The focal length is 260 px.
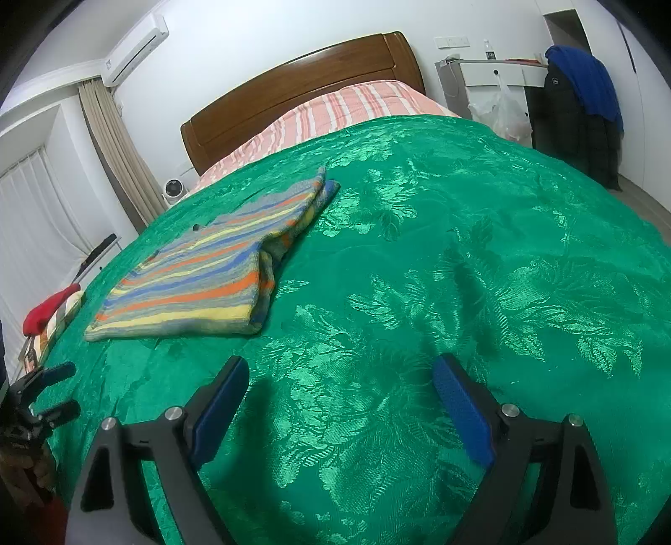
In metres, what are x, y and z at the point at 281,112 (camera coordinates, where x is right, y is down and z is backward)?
(-0.371, -1.137, -1.377)

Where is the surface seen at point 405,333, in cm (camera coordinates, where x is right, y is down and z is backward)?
(3.1, 2.1, -11.4)

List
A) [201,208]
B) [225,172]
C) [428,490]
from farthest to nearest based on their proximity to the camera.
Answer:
[225,172]
[201,208]
[428,490]

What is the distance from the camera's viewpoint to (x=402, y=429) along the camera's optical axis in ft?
0.27

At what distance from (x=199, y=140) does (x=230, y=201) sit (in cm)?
163.9

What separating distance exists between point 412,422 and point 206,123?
6.962ft

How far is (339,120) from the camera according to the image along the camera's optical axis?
3.472ft

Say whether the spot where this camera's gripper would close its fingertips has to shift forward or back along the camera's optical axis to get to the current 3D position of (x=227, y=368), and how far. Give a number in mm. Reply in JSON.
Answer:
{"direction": "back", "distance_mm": 34}

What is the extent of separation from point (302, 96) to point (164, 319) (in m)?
1.67

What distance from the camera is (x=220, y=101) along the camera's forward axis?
1348 millimetres

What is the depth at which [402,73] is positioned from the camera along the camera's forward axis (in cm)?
114.2

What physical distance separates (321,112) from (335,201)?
1.21 meters

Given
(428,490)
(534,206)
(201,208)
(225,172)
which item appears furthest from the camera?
(225,172)

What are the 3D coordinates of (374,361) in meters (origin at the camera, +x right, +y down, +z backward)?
(0.016, 0.033, -0.109)

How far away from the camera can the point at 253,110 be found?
138.0 cm

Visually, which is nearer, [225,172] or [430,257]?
[430,257]

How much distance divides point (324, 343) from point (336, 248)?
8.4 centimetres

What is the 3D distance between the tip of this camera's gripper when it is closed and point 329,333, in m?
0.01

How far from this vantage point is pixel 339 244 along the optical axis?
0.19m

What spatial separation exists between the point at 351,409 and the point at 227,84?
2.10 m

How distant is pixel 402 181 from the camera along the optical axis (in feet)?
0.76

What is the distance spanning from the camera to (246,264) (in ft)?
0.61

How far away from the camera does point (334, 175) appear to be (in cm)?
32.5

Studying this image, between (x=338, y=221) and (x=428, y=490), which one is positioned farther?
(x=338, y=221)

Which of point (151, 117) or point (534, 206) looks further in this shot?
point (151, 117)

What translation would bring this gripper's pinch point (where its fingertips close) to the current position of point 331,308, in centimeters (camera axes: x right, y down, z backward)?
(-0.4, -2.5, -1.3)

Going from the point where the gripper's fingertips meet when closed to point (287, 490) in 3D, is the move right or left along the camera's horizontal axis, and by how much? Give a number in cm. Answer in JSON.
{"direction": "left", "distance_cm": 2.1}
